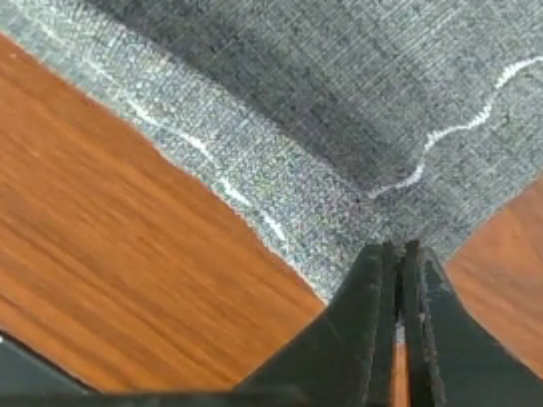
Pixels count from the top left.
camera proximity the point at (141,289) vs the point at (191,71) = The point at (191,71)
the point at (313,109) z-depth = 19.8 centimetres
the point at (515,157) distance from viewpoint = 19.6 centimetres
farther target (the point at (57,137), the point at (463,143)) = The point at (57,137)
